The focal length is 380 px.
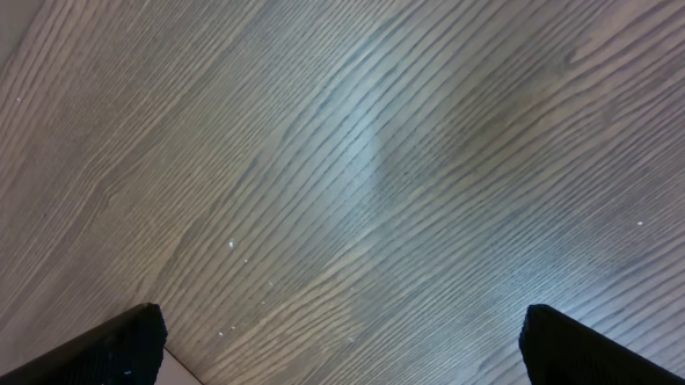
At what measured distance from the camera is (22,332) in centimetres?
45.5

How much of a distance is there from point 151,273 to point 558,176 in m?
0.405

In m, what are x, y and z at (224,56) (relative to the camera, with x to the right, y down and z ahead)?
(-0.107, -0.123, 0.335)

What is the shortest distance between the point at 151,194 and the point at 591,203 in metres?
0.404

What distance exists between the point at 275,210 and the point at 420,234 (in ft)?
0.448

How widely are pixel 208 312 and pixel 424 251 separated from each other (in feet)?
0.776

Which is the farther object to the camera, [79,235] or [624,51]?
[79,235]

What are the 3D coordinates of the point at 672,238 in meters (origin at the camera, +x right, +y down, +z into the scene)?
(0.263, 0.036, 0.300)

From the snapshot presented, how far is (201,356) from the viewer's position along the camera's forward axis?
41.2 centimetres

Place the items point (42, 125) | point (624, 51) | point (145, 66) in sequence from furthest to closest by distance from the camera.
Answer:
point (42, 125) > point (145, 66) > point (624, 51)

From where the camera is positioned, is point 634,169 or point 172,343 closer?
point 634,169

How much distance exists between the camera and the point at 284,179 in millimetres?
350

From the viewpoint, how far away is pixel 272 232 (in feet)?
1.193

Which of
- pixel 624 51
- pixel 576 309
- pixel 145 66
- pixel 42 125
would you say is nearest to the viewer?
pixel 624 51

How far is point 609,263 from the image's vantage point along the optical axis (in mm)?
313

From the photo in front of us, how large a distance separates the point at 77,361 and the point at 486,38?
12.45 inches

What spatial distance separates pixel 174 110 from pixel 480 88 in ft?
0.908

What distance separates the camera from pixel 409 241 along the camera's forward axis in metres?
0.341

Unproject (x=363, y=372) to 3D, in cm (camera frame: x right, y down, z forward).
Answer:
(2.1, 18.1, 37.9)

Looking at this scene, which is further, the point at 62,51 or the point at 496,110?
the point at 62,51

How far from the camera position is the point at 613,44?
0.279m

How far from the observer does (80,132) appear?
1.246ft

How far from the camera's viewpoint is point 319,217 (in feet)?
1.154
